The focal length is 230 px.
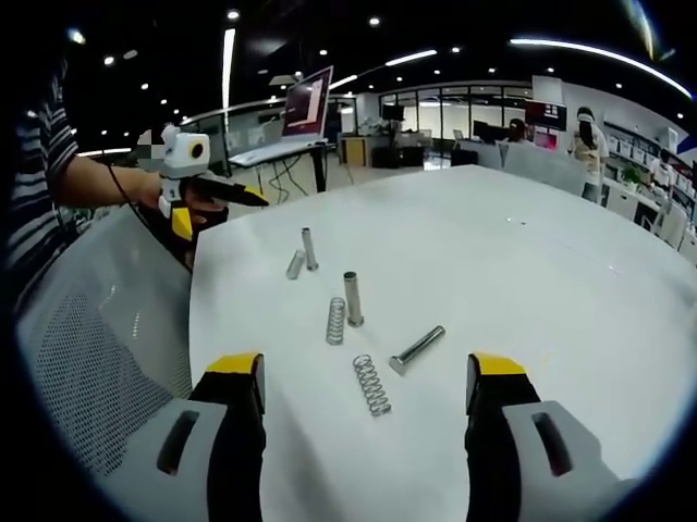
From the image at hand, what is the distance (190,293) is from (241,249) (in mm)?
131

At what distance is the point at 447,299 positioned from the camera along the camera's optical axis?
239mm

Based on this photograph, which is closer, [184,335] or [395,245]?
[184,335]

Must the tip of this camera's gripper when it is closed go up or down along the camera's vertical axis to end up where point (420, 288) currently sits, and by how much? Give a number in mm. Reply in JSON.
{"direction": "up", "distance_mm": 26}

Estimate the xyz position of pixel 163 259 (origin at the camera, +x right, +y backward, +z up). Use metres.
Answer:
(-0.315, -0.277, -0.003)

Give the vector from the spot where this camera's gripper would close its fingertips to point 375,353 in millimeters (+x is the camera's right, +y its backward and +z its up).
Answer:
(11, -64, -23)

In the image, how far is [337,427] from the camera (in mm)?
132

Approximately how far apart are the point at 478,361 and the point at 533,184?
1.032 metres

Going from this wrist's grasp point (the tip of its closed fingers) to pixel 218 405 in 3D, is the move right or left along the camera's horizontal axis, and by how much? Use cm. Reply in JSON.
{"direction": "left", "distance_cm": 4.6}

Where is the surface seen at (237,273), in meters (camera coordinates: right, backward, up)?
(-0.185, -0.321, -0.024)

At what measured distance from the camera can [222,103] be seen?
13.541 ft

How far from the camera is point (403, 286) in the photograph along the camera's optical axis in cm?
26.8

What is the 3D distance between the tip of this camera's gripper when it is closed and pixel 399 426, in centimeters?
6.3

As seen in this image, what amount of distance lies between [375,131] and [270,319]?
17.619ft

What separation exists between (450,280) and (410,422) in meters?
0.181

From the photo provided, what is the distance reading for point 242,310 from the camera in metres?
0.248

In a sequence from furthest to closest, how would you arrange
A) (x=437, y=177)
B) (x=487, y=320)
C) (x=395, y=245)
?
(x=437, y=177)
(x=395, y=245)
(x=487, y=320)

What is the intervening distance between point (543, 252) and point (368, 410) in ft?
1.195

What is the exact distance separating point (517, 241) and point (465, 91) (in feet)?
19.192

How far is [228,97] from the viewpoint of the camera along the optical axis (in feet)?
13.211

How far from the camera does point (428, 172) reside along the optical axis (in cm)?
85.8

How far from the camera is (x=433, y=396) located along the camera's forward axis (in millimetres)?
146

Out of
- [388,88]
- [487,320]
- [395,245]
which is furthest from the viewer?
[388,88]

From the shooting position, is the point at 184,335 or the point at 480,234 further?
the point at 480,234

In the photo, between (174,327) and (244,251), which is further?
(244,251)

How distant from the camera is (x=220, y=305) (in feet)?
0.845

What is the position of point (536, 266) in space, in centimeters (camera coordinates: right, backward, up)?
(26.5, -26.7, -1.4)
